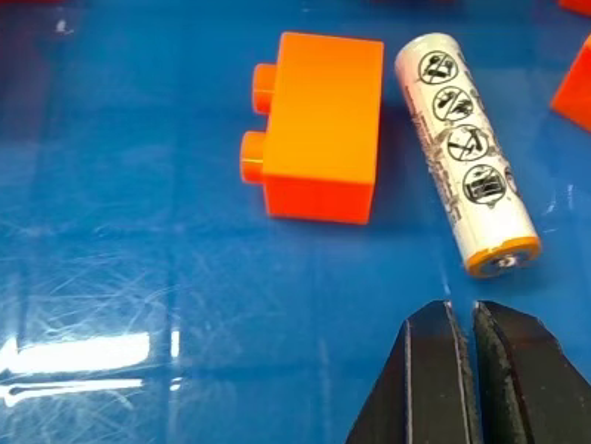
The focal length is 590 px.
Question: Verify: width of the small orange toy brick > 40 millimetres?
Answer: no

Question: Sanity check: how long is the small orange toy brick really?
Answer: approx. 38 millimetres

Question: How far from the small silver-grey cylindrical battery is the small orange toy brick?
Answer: approx. 29 millimetres

